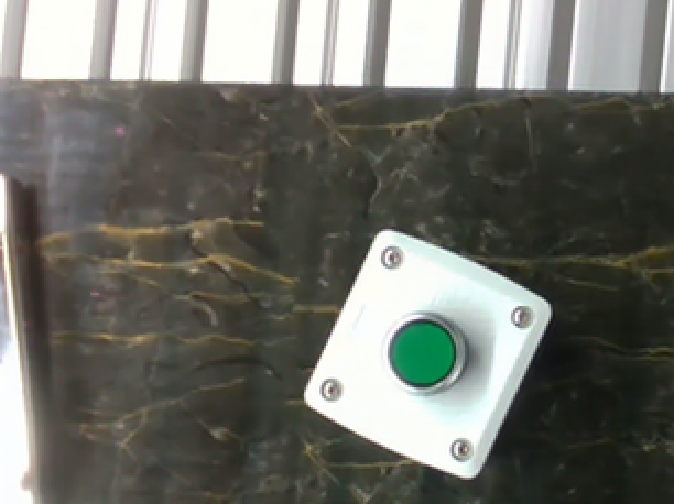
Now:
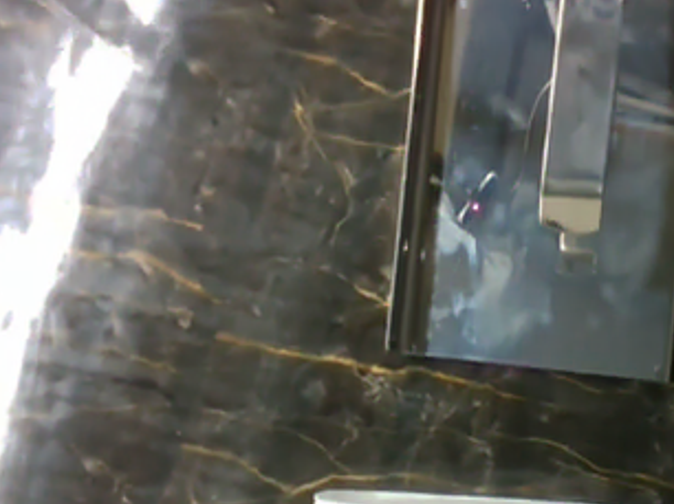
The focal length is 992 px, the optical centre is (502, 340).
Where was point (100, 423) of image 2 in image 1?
out of view
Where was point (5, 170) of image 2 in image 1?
out of view
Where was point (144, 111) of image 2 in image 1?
out of view
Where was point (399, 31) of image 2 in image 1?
out of view
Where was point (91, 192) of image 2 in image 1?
out of view
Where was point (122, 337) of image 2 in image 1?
out of view
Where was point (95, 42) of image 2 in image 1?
out of view
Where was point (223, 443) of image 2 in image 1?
out of view
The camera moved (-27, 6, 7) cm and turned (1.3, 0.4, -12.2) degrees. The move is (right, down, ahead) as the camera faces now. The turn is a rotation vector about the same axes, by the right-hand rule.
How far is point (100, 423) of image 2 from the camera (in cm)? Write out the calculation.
Match in image 1: out of view, so can't triangulate
Depth ≈ 35.3 cm
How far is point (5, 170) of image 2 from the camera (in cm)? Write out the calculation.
Match in image 1: out of view, so can't triangulate
Depth ≈ 35.7 cm
